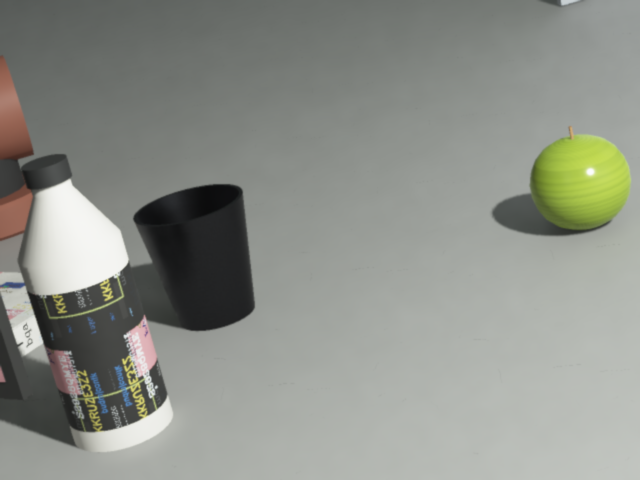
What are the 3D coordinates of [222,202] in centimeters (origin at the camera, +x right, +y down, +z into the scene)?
(-7.7, -2.9, 117.1)

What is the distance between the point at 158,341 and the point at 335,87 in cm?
69.8

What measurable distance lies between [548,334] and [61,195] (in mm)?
334

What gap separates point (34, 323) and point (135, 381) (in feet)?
0.796

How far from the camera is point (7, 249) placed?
1461 millimetres

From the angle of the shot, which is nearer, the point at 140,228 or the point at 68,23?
the point at 140,228

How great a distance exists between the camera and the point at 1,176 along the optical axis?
59.28 inches

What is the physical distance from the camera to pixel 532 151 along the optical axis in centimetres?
137.4

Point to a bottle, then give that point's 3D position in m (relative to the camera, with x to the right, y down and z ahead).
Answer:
(89, 314), at (-0.147, 0.047, 0.949)

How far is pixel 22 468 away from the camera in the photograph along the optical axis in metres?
0.987

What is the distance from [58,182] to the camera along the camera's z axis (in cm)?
94.2

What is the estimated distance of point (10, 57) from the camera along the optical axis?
8.152ft

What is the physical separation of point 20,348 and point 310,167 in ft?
1.364

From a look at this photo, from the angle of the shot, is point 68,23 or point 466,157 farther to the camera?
point 68,23

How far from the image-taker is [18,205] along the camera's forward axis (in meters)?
1.490

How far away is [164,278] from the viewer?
1.134m

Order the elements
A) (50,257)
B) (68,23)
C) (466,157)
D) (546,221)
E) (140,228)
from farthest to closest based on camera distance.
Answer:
1. (68,23)
2. (466,157)
3. (546,221)
4. (140,228)
5. (50,257)

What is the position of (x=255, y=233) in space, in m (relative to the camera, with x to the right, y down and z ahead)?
(-0.058, -0.006, 1.334)
